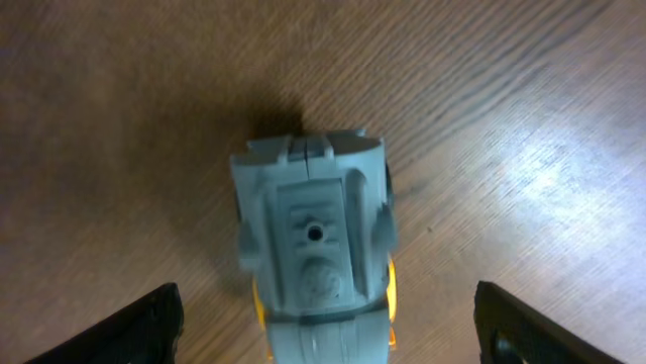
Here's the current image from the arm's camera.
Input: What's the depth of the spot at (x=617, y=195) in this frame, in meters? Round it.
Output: 0.17
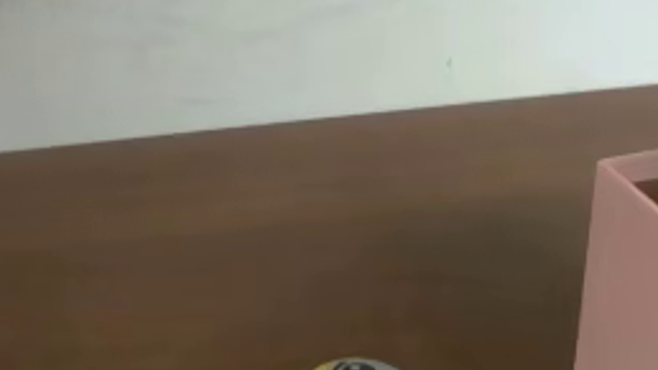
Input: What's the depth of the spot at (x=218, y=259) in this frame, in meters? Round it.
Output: 0.46
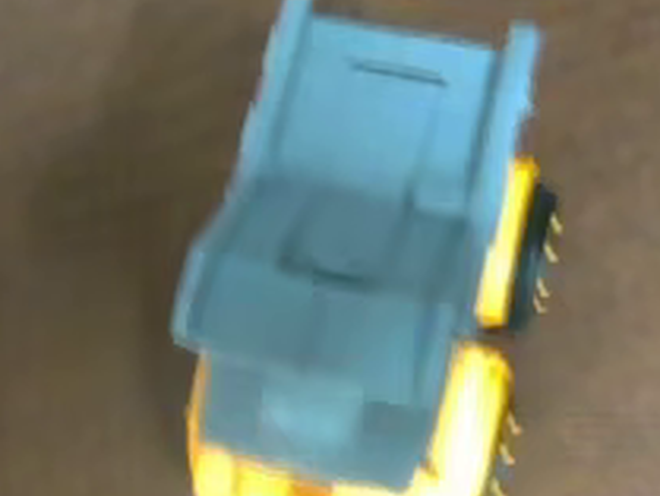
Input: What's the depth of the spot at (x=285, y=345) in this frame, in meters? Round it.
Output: 0.16
